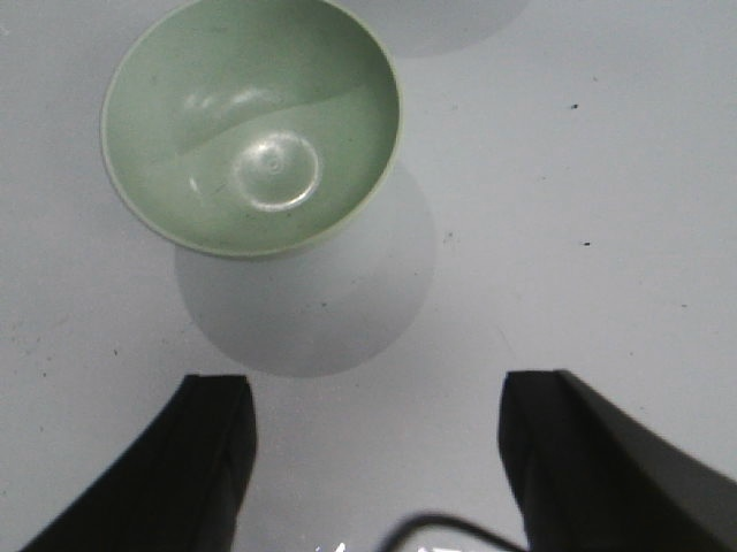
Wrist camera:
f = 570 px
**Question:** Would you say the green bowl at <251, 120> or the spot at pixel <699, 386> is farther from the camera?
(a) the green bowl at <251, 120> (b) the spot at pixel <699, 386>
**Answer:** a

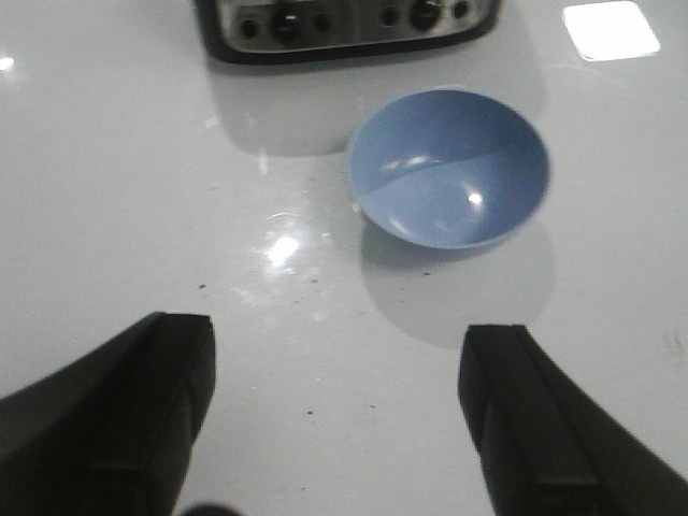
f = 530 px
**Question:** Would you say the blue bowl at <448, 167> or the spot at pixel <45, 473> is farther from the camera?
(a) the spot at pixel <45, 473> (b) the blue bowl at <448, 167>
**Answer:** b

